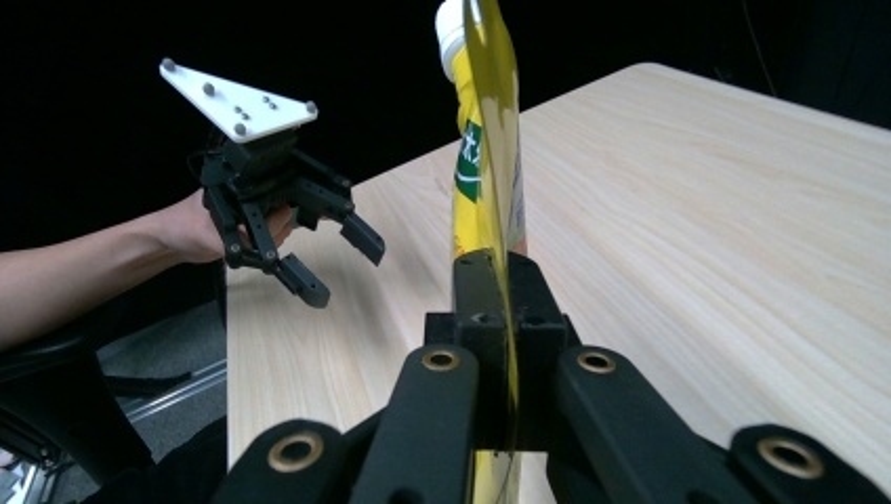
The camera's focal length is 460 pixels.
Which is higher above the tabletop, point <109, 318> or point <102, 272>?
point <102, 272>
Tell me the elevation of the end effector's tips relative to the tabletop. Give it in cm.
19.2 centimeters
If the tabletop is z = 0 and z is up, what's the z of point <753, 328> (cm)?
0.0 centimeters
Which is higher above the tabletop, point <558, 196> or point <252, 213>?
point <252, 213>
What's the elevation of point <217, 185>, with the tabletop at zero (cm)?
14.3 centimeters
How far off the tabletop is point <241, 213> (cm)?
12.4 centimeters
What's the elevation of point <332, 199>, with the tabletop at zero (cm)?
10.1 centimeters
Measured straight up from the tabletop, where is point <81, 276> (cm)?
9.0 centimeters
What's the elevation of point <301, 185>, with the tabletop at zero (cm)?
11.5 centimeters
